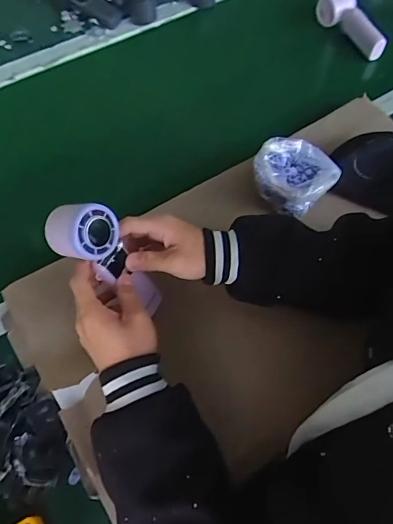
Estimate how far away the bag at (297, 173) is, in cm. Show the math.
Edges: (263, 144), (318, 200)
True span ≈ 11.1 cm
Span in the image = √((318 - 263)² + (200 - 144)²) = 78 px
Focal length ≈ 410 px
Distance from the camera = focal length · true span / span in the image = 410 · 11.1 / 78 = 58.3 cm
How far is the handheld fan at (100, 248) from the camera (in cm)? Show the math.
Edges: (45, 221), (161, 298)
True span ≈ 15.6 cm
Span in the image = √((161 - 45)² + (298 - 221)²) = 139 px
Distance from the camera = focal length · true span / span in the image = 410 · 15.6 / 139 = 46.0 cm
